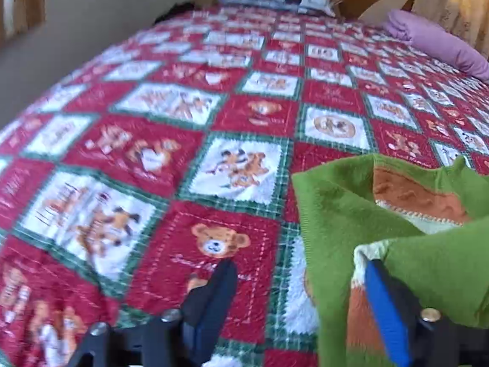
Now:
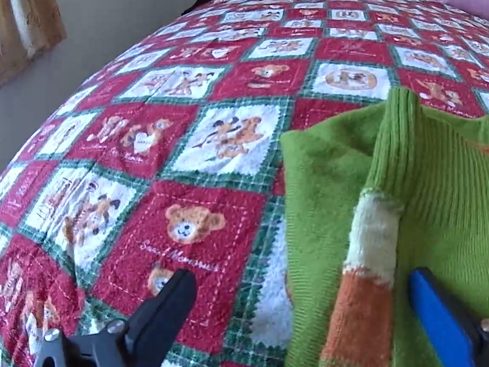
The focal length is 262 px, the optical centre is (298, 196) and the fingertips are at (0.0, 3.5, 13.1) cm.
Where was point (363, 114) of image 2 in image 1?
[354, 163]
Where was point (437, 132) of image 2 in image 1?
[403, 181]
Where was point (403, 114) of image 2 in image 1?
[381, 166]
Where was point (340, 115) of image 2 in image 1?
[334, 161]
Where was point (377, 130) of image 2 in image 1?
[364, 176]
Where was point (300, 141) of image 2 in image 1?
[311, 182]
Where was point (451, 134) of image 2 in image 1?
[414, 182]
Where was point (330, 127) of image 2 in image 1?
[330, 171]
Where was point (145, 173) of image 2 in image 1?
[163, 191]
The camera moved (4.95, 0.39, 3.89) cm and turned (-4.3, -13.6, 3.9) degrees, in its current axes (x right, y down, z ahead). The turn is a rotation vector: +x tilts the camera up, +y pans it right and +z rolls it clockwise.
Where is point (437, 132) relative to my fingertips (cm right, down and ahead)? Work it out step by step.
Same point in image 1: (403, 181)
Lens distortion: too large to triangulate
Estimated depth ≈ 14.4 cm
Right of the camera ≈ 8.7 cm
Down from the camera ≈ -4.0 cm
Offset = (right, down, depth) − fingertips = (8.7, -4.0, 14.4) − (0.0, 3.5, 13.1) = (8.7, -7.5, 1.3) cm
Between the fingers? no
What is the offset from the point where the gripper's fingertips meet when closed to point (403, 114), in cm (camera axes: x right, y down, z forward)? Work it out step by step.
Same point in image 1: (381, 166)
Lens distortion: too large to triangulate
Estimated depth ≈ 13.7 cm
Right of the camera ≈ 6.1 cm
Down from the camera ≈ -4.7 cm
Offset = (right, down, depth) − fingertips = (6.1, -4.7, 13.7) − (0.0, 3.5, 13.1) = (6.1, -8.2, 0.6) cm
Between the fingers? no
